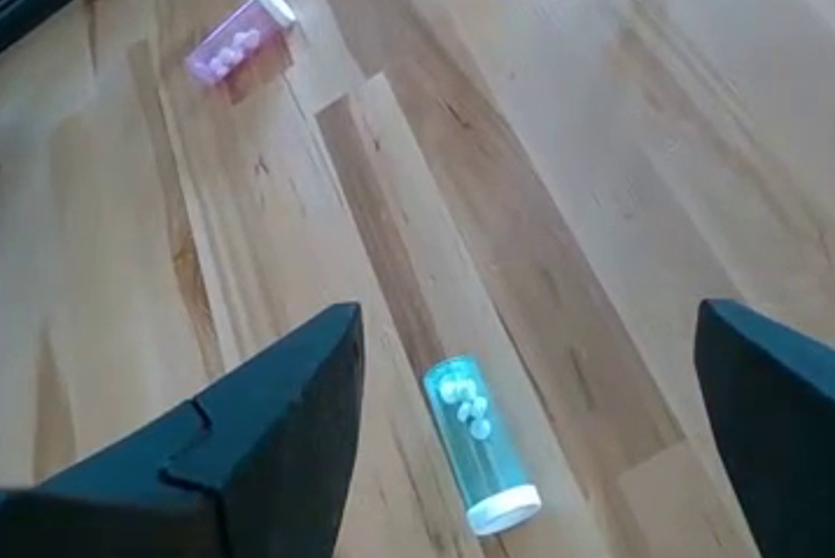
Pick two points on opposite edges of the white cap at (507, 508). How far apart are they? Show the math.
Physical span: about 2.6 cm
Edges: (469, 523), (539, 497)
Apparent span = sqrt((539 - 469)^2 + (523 - 497)^2) = 75 px
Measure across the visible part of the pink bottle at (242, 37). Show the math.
Physical span: about 6.5 cm
Edges: (201, 79), (280, 0)
Apparent span = sqrt((280 - 201)^2 + (79 - 0)^2) = 112 px
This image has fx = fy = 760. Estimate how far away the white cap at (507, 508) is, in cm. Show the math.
Distance from the camera = focal length * physical span / apparent span = 760 * 2.6 / 75 = 26.3 cm
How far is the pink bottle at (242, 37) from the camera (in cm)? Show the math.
Distance from the camera = focal length * physical span / apparent span = 760 * 6.5 / 112 = 44.1 cm
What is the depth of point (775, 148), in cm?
29.9
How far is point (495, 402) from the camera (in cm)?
30.1
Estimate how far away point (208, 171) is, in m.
0.415
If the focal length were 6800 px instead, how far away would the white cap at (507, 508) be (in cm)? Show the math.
Distance from the camera = focal length * physical span / apparent span = 6800 * 2.6 / 75 = 235.7 cm
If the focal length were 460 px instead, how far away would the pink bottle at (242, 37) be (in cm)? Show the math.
Distance from the camera = focal length * physical span / apparent span = 460 * 6.5 / 112 = 26.7 cm
